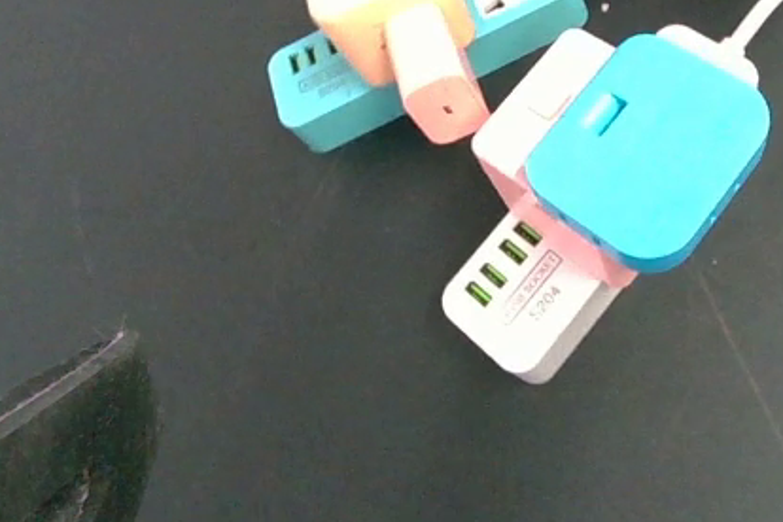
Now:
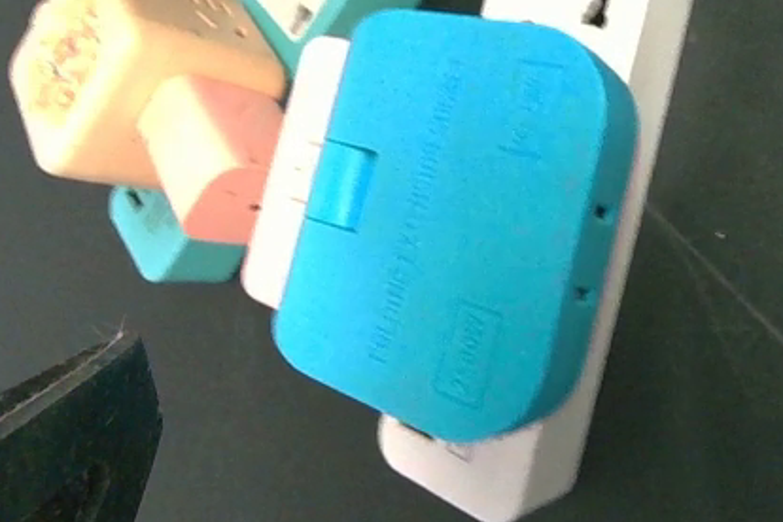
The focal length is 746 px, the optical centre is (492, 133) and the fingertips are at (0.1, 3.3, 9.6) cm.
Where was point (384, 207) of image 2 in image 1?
[625, 130]
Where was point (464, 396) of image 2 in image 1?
[648, 230]
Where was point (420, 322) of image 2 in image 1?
[631, 190]
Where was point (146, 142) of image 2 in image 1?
[385, 33]
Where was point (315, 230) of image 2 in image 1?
[567, 127]
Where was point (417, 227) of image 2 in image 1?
[643, 147]
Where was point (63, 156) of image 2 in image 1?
[335, 14]
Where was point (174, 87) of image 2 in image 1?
[432, 10]
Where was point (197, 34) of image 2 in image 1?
out of view
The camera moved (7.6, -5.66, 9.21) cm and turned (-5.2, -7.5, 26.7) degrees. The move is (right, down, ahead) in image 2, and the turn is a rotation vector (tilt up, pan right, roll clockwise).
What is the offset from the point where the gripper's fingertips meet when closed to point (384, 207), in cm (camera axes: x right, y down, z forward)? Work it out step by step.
Match in image 1: (625, 130)
Lens distortion: small
Without the rotation = (625, 130) rotated by (5.2, 7.5, -26.7) degrees = (695, -22)
Parallax in x = 695 − 384 = 311 px
Pixels from centre = 695 − 492 = 203 px
Depth = (focal length × move right − pixels from centre × move ahead) / parallax = (746 × 7.6 − 203 × 9.21) / 311 = (5669.6 − 1869.63) / 311 = 3799.97 / 311 = 12.2 cm
Right of the camera = (x − centre x) × depth / focal length = (384 − 492) × 12.2 / 746 = -1.8 cm
Down from the camera = (y − centre y) × depth / focal length = (207 − 133) × 12.2 / 746 = 1.2 cm
From the fingertips = (right, down, depth) − fingertips = (-1.8, 1.2, 12.2) − (0.1, 3.3, 9.6) = (-1.9, -2.1, 2.6) cm
Between the fingers? no
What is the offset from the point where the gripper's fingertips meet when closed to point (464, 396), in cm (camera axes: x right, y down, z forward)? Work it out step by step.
Match in image 1: (648, 230)
Lens distortion: small
Without the rotation = (648, 230) rotated by (5.2, 7.5, -26.7) degrees = (762, 61)
Parallax in y = 61 − 396 = -335 px
Pixels from centre = 61 − 133 = -72 px
Depth = (focal length × move down − pixels from centre × move ahead) / parallax = (746 × (-5.66) − (-72) × 9.21) / (-335) = (-4222.36 − (-663.12)) / (-335) = -3559.24 / (-335) = 10.6 cm
Right of the camera = (x − centre x) × depth / focal length = (464 − 492) × 10.6 / 746 = -0.4 cm
Down from the camera = (y − centre y) × depth / focal length = (396 − 133) × 10.6 / 746 = 3.7 cm
From the fingertips = (right, down, depth) − fingertips = (-0.4, 3.7, 10.6) − (0.1, 3.3, 9.6) = (-0.5, 0.4, 1.0) cm
Between the fingers? maybe
